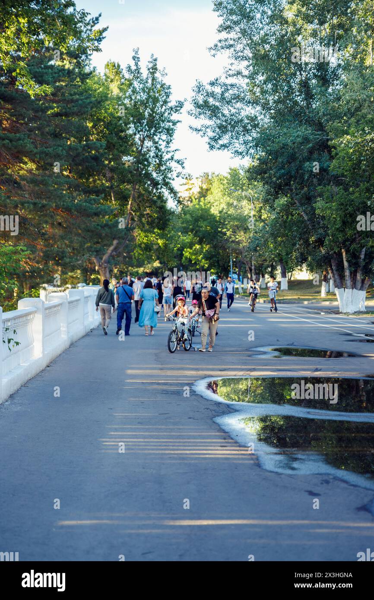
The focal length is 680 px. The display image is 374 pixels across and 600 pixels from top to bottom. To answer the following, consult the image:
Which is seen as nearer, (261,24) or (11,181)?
(11,181)

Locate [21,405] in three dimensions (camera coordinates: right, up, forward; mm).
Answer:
(-2343, -1487, 9602)

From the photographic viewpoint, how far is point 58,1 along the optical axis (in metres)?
16.5

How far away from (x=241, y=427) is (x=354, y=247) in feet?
84.0

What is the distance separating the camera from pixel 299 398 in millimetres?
10211

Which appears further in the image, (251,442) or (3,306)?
(3,306)

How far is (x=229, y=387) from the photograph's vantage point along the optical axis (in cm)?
1112

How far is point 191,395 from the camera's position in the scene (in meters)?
10.5

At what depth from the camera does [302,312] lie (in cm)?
3738

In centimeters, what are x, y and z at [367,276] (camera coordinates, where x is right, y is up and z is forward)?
(975, 127, 3662)

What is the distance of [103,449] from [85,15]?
14.0 metres

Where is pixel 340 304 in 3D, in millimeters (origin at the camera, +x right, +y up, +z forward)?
(8545, -276, 37781)

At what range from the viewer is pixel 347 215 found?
30844 mm

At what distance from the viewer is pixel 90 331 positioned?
24.2 metres

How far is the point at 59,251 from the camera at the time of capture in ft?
96.5

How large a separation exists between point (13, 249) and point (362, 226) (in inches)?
819

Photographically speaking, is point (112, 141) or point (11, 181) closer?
point (11, 181)

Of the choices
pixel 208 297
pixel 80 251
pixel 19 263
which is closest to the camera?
pixel 19 263

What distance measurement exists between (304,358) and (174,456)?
926 cm

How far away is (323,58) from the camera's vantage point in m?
35.8

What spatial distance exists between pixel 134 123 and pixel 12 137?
28.8 meters

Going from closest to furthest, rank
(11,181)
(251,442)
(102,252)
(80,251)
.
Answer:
1. (251,442)
2. (11,181)
3. (80,251)
4. (102,252)

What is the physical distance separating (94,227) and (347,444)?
97.2 feet
